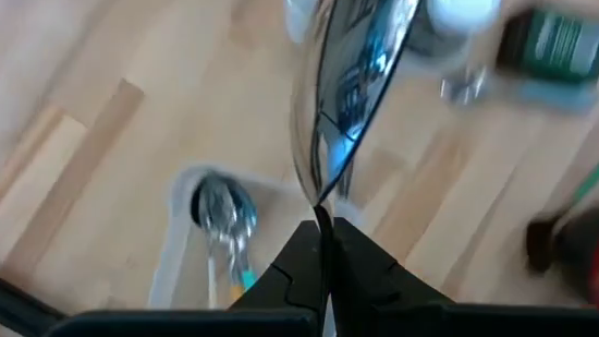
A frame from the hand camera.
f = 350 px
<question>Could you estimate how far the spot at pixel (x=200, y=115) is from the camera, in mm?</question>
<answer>312 mm</answer>
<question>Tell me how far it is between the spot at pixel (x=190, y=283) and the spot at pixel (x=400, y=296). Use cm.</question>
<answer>28.9 cm</answer>
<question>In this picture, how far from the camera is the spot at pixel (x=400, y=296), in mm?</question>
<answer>62 mm</answer>
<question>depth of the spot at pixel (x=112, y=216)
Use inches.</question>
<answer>12.0 in</answer>
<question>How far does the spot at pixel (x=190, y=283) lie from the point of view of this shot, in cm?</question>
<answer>31.4 cm</answer>
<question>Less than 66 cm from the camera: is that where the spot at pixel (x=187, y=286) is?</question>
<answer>yes</answer>
